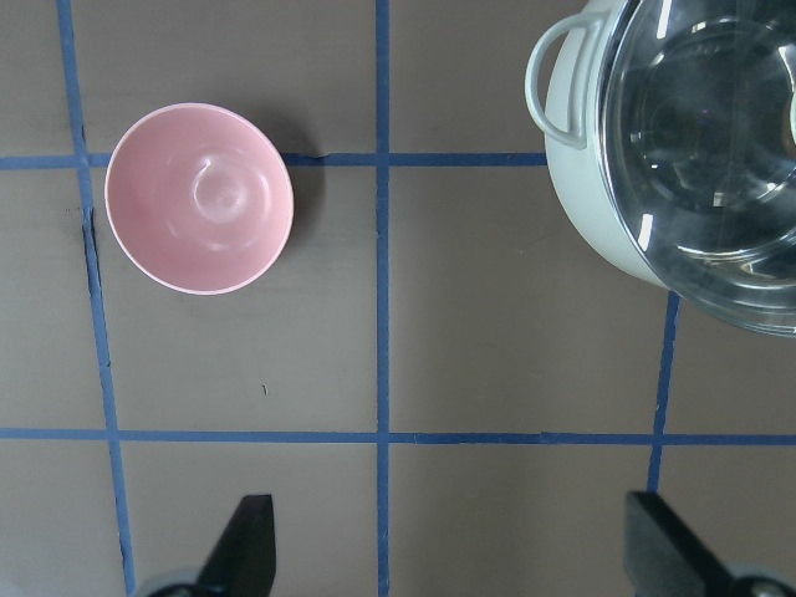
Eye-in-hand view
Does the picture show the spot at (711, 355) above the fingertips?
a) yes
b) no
a
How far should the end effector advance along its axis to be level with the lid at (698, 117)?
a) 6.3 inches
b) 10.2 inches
b
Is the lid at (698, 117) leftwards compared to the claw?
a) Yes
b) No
b
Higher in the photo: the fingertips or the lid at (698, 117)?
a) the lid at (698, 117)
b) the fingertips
a
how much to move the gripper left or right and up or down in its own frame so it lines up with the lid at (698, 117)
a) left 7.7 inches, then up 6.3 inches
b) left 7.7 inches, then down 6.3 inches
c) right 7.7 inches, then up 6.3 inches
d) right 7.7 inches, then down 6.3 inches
c
